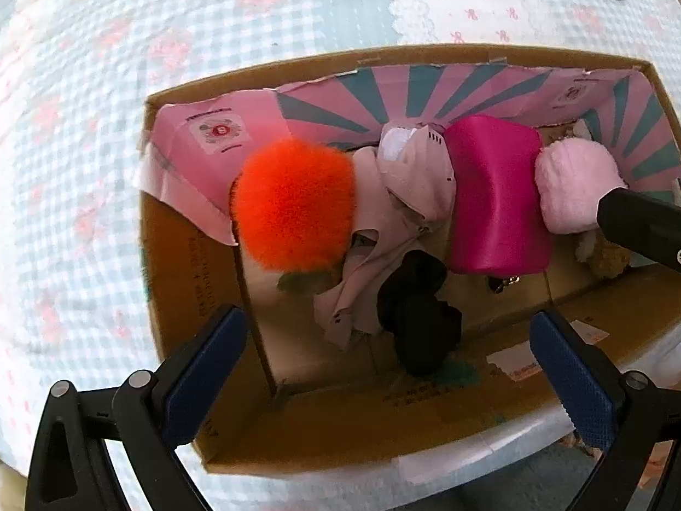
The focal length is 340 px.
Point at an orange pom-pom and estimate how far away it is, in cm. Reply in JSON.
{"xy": [294, 201], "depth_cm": 15.5}
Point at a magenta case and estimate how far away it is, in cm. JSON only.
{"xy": [496, 198], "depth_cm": 17.7}
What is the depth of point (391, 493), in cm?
18.6
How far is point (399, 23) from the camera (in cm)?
25.2
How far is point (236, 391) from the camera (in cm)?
14.0
